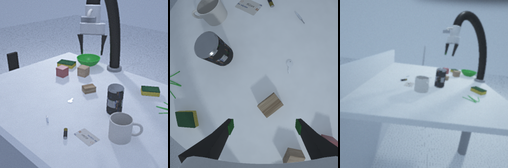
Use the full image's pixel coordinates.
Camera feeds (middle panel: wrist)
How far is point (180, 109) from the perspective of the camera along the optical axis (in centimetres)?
38.3

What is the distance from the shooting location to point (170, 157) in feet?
4.24

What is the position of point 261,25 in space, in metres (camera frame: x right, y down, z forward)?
(0.020, -0.188, 0.347)

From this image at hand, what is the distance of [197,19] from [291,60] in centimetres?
38.5

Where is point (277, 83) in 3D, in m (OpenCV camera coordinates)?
(0.070, -0.001, 0.339)

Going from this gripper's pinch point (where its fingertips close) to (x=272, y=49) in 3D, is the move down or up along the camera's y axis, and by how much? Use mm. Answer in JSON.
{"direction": "up", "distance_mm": 156}

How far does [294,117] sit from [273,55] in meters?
0.20

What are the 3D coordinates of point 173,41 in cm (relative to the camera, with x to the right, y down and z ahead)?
(-34.4, -17.6, 39.4)

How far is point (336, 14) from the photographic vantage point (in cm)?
31.1

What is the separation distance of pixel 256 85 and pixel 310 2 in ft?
1.19

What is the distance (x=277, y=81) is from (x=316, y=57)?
14.9 centimetres

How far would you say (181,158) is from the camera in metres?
0.07

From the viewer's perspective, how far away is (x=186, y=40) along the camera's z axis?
1.259 ft

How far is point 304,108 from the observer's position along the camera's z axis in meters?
0.33

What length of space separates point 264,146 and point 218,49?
0.31 m

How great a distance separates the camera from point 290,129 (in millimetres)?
332

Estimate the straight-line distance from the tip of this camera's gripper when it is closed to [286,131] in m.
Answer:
0.22

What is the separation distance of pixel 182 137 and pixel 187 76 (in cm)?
24.5

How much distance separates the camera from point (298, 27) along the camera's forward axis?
33.1cm

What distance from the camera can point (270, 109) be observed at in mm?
311
